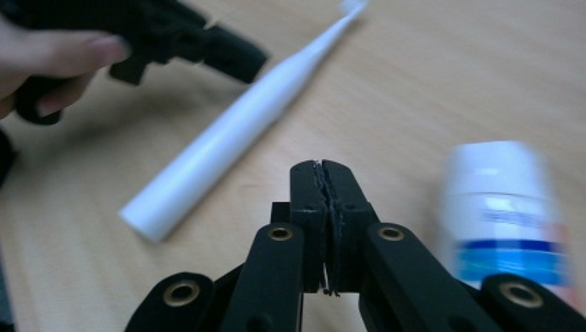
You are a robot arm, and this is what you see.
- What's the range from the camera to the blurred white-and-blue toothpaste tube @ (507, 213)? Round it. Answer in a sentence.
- Its depth is about 11 centimeters.
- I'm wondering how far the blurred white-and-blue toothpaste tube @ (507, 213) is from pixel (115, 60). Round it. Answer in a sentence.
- My estimate is 18 centimeters.
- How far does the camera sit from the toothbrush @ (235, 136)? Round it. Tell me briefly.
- Roughly 17 centimeters.
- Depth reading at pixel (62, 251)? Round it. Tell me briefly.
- Looks like 16 centimeters.
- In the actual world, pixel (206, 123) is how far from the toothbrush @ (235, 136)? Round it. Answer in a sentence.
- I get 4 centimeters.
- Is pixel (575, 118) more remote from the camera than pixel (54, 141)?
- nope
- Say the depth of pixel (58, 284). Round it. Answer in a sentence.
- Pixel (58, 284) sits about 15 centimeters away.
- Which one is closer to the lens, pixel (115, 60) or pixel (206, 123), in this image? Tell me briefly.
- Pixel (115, 60).
